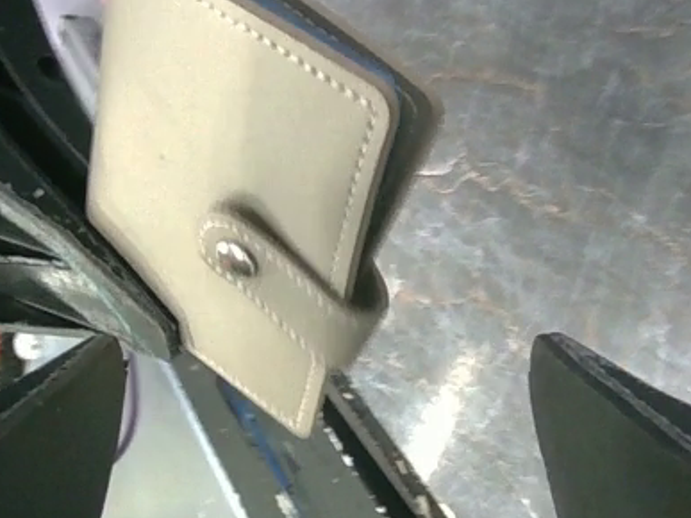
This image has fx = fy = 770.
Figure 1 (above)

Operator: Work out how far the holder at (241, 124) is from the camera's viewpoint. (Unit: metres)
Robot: ~0.153 m
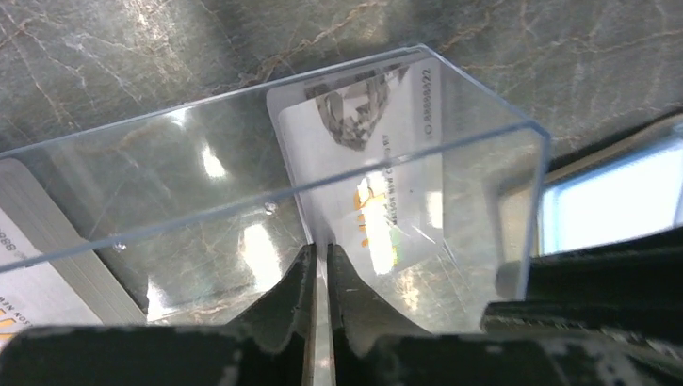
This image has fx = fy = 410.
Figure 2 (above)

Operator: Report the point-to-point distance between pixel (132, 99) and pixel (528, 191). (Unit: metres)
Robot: ~0.158 m
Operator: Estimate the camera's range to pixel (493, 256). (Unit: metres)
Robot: ~0.202 m
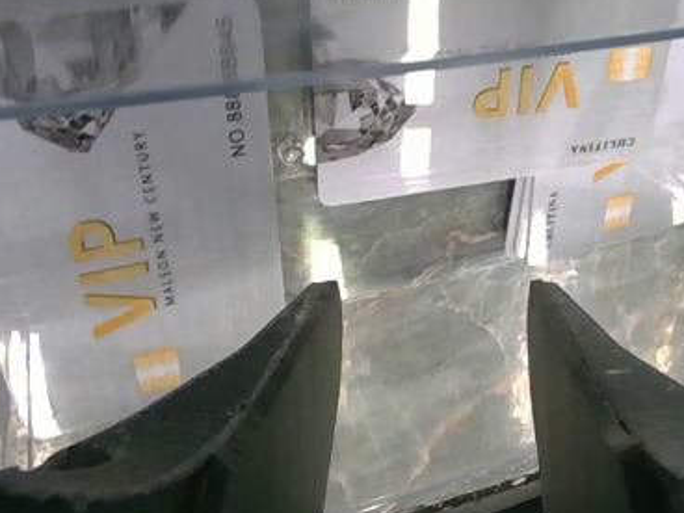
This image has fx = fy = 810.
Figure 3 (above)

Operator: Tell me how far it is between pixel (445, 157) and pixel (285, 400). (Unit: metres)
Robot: ~0.105 m
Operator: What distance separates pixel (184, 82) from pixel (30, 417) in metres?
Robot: ~0.077 m
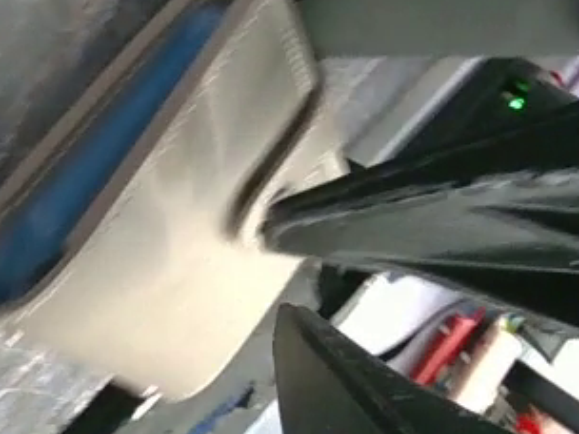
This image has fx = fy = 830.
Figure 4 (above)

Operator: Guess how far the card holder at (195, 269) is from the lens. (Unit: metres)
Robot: ~0.173 m
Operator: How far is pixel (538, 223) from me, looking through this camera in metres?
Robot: ~0.143 m
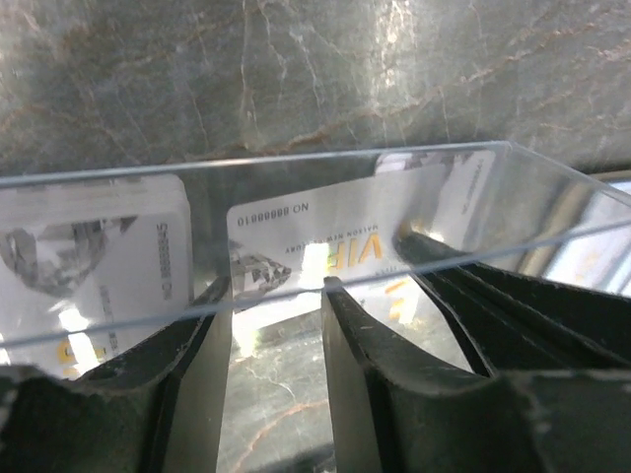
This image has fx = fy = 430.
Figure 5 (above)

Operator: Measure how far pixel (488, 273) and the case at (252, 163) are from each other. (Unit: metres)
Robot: ~0.082 m
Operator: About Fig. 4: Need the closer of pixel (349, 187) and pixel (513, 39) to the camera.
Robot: pixel (349, 187)
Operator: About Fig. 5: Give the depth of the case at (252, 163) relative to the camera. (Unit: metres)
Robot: ~0.135 m
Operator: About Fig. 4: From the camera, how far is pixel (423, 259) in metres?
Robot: ~0.160 m
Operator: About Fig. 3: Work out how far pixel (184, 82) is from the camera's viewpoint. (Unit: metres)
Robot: ~0.137 m
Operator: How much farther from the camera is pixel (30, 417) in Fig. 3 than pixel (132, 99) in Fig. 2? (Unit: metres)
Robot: 0.044 m
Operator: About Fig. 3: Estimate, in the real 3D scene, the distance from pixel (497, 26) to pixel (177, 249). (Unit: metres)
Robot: ~0.082 m
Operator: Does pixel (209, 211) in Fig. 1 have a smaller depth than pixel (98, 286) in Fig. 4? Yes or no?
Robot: no
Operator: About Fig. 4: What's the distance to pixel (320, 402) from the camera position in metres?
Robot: ~0.113 m
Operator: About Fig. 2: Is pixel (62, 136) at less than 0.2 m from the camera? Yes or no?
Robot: yes
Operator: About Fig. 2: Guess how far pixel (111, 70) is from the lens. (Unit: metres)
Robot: ~0.120 m
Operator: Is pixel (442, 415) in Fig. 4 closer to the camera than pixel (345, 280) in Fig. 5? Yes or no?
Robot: yes
